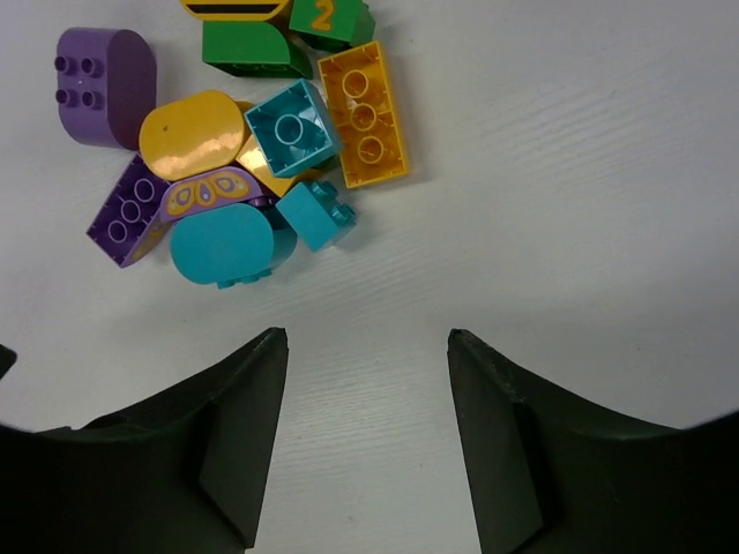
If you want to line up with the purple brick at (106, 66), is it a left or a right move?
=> left
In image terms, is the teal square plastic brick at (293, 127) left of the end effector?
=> Yes
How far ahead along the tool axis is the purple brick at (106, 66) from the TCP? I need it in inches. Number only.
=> 5.8
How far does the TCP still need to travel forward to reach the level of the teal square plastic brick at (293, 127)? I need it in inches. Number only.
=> 4.0
